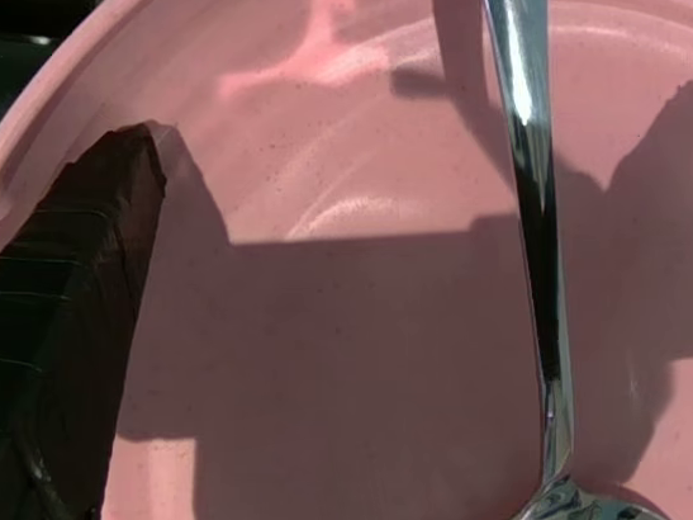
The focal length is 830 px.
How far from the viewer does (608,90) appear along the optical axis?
0.467ft

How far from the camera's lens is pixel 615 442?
15.2 centimetres

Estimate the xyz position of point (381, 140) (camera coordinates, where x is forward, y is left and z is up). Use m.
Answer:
(0.140, -0.006, 0.021)

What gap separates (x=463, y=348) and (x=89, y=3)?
8.5 cm

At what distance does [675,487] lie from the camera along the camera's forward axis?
15.3 cm

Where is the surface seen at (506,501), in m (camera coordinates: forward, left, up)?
(0.151, -0.029, -0.043)

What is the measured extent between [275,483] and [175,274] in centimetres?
4.0

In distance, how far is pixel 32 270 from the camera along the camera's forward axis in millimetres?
85

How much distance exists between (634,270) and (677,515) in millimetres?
47

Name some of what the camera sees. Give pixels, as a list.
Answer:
- spoon [530, 213]

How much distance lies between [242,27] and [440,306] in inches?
2.27

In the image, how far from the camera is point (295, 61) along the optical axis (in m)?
0.136

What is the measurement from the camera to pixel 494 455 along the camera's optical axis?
0.149 m

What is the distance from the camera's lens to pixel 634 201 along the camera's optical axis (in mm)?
146

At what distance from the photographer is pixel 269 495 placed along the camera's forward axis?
146 mm
